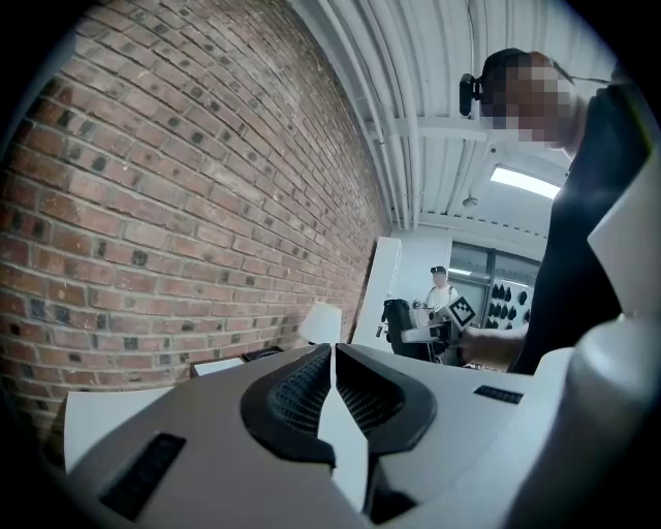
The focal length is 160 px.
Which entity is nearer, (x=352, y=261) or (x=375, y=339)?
(x=352, y=261)

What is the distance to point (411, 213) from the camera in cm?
235.4

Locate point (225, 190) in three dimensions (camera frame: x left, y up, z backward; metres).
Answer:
(0.330, 0.233, -0.410)

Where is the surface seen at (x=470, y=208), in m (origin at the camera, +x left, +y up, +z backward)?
(-2.501, 1.002, -2.123)

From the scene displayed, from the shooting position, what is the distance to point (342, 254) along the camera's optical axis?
122.1 centimetres

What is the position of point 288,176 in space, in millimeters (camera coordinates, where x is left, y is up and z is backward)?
(182, 387, -615)

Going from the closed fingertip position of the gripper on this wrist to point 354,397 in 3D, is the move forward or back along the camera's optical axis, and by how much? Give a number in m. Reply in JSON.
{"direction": "back", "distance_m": 0.032}

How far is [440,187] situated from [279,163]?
2.51m

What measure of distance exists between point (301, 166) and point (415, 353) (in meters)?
0.83

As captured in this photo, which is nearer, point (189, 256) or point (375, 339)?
point (189, 256)

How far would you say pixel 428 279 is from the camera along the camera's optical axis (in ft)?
8.00

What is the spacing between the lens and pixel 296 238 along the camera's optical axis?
74.5 cm

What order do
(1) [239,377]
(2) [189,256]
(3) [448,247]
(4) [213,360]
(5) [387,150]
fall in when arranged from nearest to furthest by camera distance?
(1) [239,377] < (2) [189,256] < (4) [213,360] < (5) [387,150] < (3) [448,247]

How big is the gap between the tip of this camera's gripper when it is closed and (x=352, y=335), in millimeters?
2023

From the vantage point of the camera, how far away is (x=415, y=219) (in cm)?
234.9

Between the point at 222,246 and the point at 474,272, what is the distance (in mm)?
3881

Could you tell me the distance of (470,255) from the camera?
2.59 m

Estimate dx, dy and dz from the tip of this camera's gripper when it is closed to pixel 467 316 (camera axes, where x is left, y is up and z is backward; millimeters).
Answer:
(-283, -58, -147)

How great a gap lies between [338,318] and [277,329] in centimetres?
31.3

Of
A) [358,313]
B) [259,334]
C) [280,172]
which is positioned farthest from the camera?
[358,313]

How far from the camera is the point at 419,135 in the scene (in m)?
1.15

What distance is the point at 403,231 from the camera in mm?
2829

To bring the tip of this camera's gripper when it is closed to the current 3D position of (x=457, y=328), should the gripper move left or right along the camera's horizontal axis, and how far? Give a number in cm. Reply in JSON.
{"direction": "right", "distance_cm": 25.1}

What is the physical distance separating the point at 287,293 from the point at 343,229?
656 millimetres

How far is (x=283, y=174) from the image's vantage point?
59.0cm

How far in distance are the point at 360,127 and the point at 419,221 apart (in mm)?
2231

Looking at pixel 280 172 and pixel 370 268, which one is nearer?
pixel 280 172
